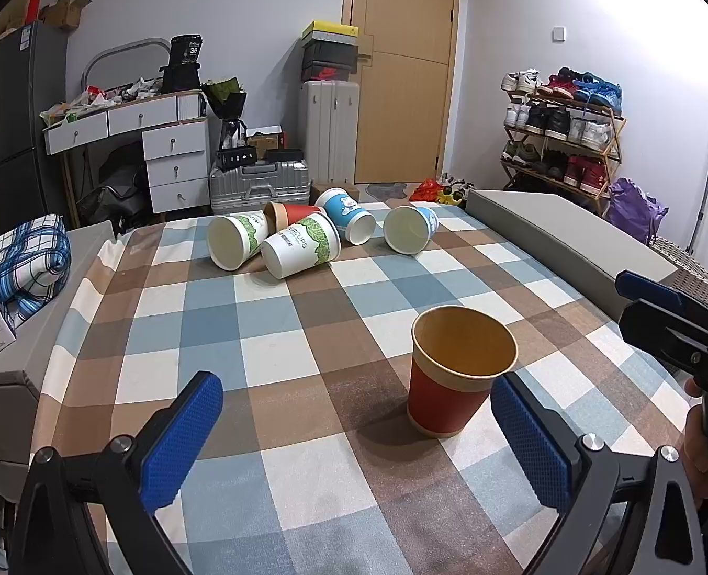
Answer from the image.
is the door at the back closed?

yes, it's closed

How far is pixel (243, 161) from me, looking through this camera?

Estimated at 1.29 metres.

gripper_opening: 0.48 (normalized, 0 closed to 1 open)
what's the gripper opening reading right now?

The gripper opening reads 0.48 on the normalized scale.

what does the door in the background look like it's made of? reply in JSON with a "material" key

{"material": "wood"}

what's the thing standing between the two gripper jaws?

a red paper cup

